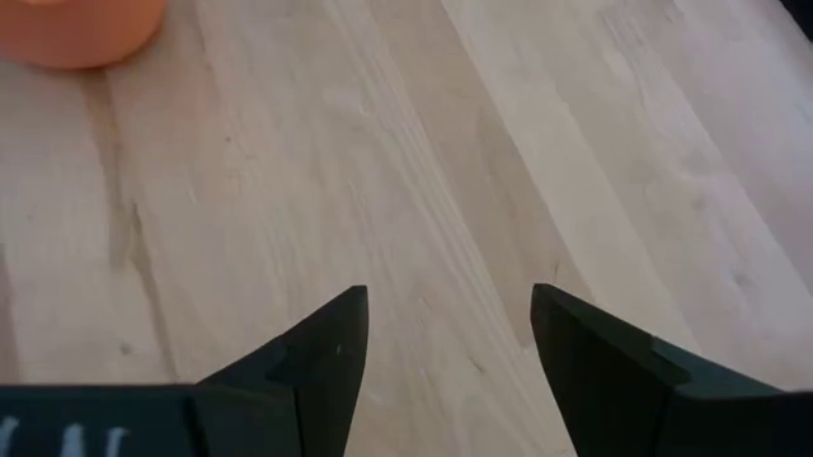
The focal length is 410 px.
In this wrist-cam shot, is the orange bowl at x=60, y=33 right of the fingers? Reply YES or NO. NO
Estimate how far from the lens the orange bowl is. Close to 0.158 meters.
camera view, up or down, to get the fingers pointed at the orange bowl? Up in the wrist-cam view.
